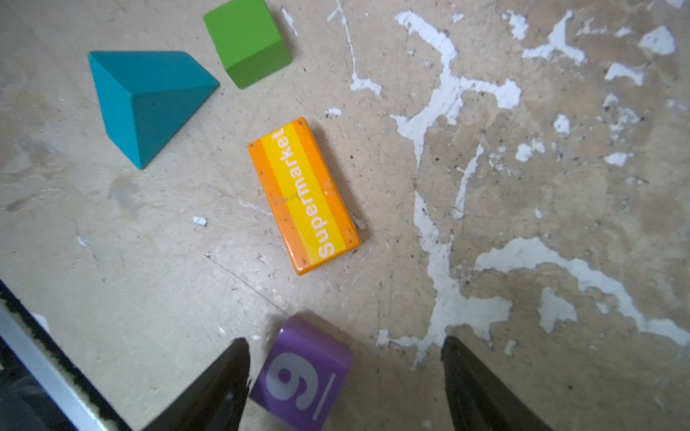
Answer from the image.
Q1. If the picture were mirrored top-to-bottom, would the printed orange block at x=314, y=223 then sit nearer the bottom edge than the purple cube at x=300, y=379?
A1. Yes.

Q2. Rejecting the object shown lower in the frame, which of the printed orange block at x=314, y=223 or the purple cube at x=300, y=379 would be chosen?
A2. The printed orange block.

